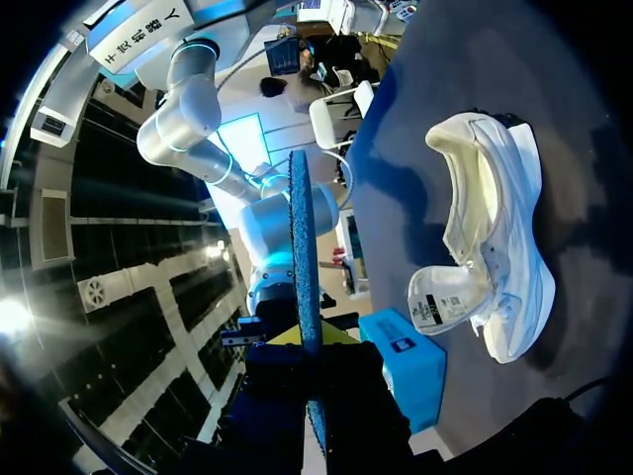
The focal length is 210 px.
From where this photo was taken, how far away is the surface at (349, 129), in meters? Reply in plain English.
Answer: The depth of the surface at (349, 129) is 1.885 m.
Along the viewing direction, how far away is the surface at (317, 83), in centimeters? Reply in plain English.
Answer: Relative to the camera, the surface at (317, 83) sits at a depth of 159.0 cm.
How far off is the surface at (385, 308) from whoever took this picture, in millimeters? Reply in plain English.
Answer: Measured from the camera, the surface at (385, 308) is 799 mm away.
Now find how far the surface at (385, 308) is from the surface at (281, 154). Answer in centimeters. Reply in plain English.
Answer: The 3D distance between the surface at (281, 154) and the surface at (385, 308) comes to 186.0 cm.
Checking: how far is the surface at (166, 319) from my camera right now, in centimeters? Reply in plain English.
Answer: The distance from the camera to the surface at (166, 319) is 365.9 cm.
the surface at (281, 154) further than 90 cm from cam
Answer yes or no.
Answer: Yes
